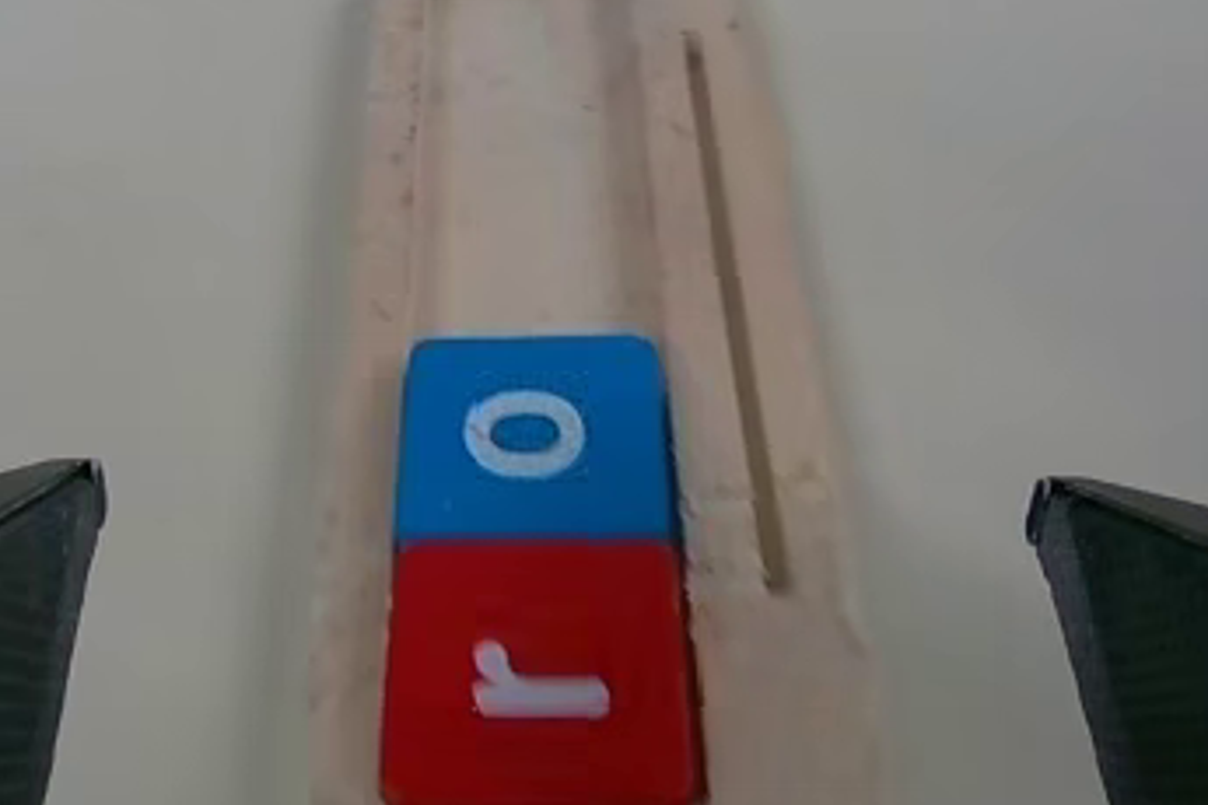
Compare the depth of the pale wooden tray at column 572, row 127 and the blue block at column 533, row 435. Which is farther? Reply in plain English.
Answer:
The pale wooden tray is the farther one.
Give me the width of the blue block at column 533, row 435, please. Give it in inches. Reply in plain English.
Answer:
About 1.1 in.
